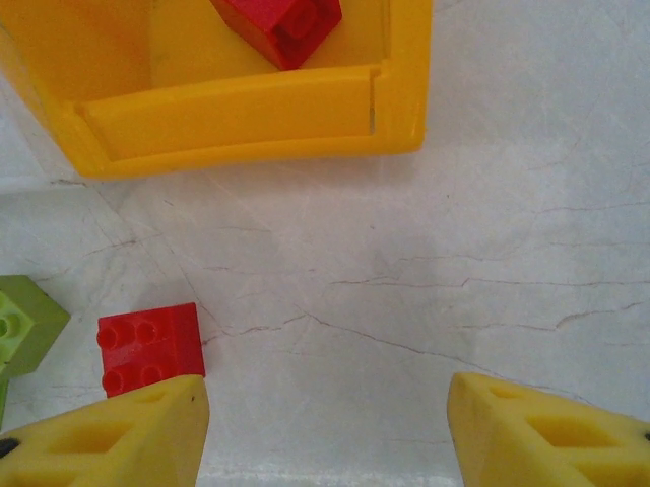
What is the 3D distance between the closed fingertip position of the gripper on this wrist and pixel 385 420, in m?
0.07

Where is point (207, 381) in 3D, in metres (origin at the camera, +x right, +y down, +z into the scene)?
(-0.046, 0.056, 0.163)

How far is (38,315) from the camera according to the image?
0.16 metres

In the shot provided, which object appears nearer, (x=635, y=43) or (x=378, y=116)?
(x=378, y=116)

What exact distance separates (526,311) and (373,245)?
0.196 ft

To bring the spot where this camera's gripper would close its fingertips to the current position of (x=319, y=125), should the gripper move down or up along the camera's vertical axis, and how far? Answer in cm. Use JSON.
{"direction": "up", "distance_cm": 7.2}

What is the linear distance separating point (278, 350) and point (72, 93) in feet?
0.37

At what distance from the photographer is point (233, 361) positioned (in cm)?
16.1

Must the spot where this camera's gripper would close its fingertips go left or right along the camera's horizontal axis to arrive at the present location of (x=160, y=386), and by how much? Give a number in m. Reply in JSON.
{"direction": "left", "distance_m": 0.035}

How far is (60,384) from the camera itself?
0.575 ft

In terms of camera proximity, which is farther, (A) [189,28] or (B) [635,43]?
(A) [189,28]

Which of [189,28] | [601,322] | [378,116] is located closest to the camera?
[378,116]

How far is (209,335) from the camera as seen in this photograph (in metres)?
0.16

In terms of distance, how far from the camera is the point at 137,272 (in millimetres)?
171

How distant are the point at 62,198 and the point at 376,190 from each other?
0.463 feet

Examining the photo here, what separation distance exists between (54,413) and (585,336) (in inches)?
8.59

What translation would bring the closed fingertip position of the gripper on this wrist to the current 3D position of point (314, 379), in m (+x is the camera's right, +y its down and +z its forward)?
(-0.004, 0.017, 0.062)

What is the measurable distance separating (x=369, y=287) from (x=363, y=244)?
1.7 cm

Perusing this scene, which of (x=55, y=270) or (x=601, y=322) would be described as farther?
(x=55, y=270)

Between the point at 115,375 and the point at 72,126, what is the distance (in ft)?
0.29

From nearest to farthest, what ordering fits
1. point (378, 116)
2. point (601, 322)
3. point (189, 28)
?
point (378, 116) → point (601, 322) → point (189, 28)

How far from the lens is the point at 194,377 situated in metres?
0.09

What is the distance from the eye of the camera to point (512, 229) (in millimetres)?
144

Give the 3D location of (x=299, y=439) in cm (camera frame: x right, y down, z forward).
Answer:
(-0.8, 7.6, 15.5)

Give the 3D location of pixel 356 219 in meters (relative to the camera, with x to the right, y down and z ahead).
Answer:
(0.014, -0.010, 0.155)

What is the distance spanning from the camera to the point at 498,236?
14.5 centimetres

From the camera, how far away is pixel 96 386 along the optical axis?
6.77 inches
